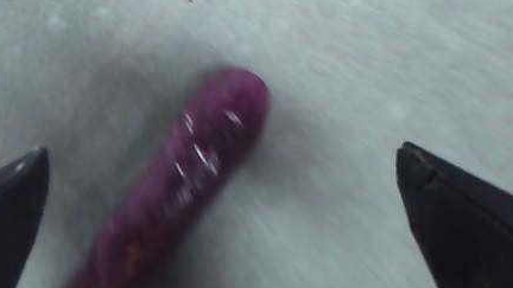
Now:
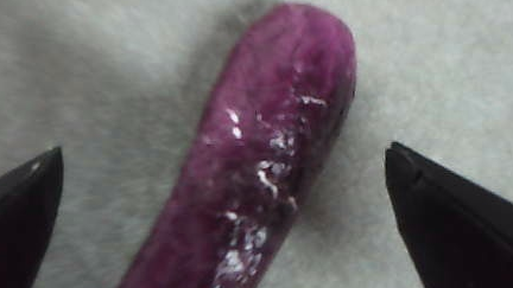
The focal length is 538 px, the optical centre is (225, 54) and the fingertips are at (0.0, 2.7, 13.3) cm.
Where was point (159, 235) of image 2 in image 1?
[142, 176]
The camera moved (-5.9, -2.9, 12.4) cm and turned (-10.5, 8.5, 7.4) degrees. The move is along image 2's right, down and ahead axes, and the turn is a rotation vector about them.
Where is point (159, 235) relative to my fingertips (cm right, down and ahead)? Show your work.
Same point in image 1: (142, 176)
Lens distortion: small
With the camera's turn undone = (142, 176) rotated by (10.5, -8.5, -7.4) degrees = (72, 93)
Shift in y = 93 - 235 = -142 px
Pixels from centre = 93 - 54 = 39 px
Depth = (focal length * move down - pixels from centre * move ahead) / shift = (538 * (-2.9) - 39 * 12.4) / (-142) = (-1560.2 - 483.6) / (-142) = -2043.8 / (-142) = 14.4 cm
Right of the camera = (x - centre x) * depth / focal length = (159 - 225) * 14.4 / 538 = -1.8 cm
Down from the camera = (y - centre y) * depth / focal length = (235 - 54) * 14.4 / 538 = 4.8 cm
Offset = (right, down, depth) - fingertips = (-1.8, 4.8, 14.4) - (0.0, 2.7, 13.3) = (-1.8, 2.1, 1.1) cm
Between the fingers? no
